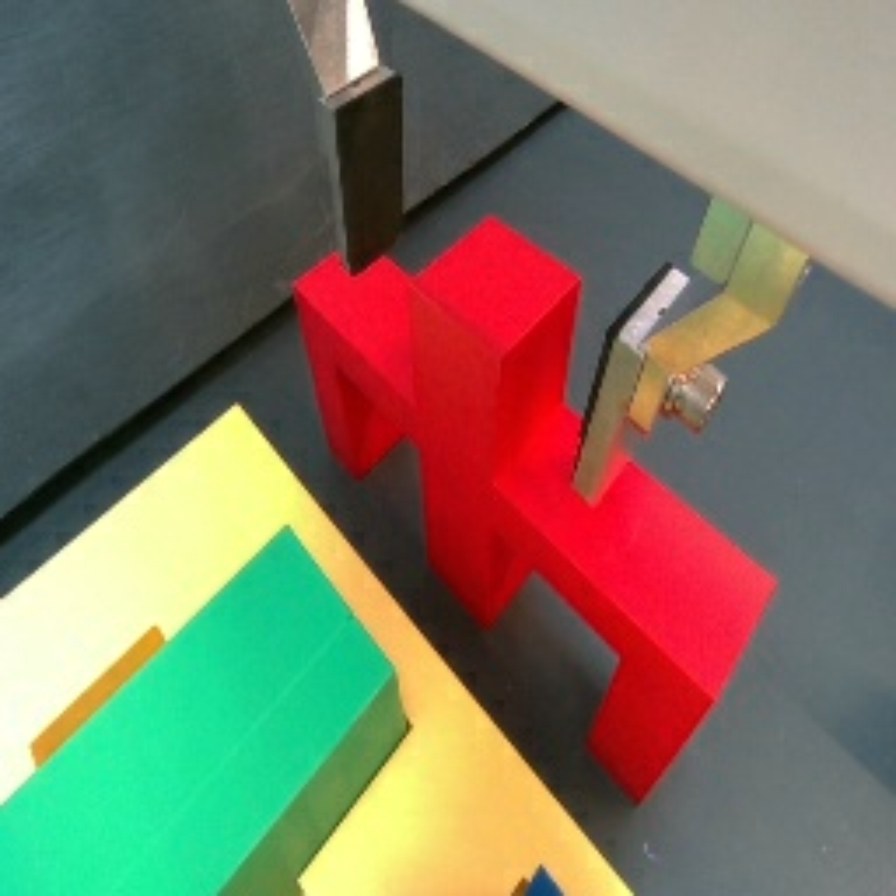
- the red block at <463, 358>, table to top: 100 mm
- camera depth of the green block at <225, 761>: 99 mm
